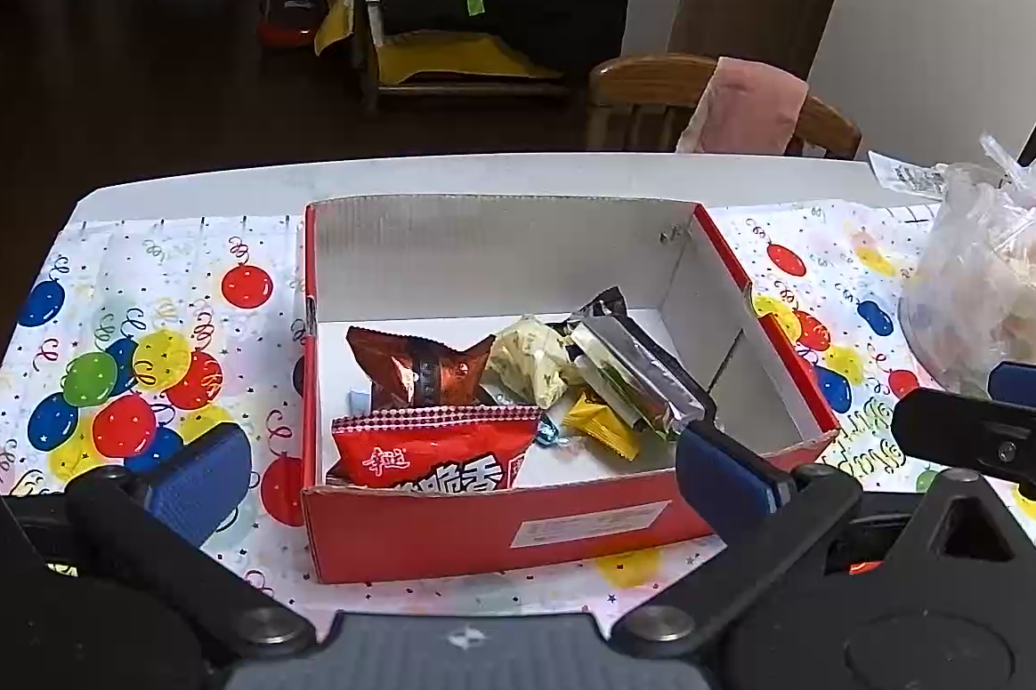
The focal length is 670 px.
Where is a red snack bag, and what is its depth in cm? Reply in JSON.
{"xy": [419, 449], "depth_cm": 31.4}
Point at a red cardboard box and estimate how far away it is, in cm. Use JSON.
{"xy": [449, 268], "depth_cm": 47.2}
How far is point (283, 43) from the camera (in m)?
2.487
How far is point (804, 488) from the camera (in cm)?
9.3
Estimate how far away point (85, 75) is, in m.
2.286
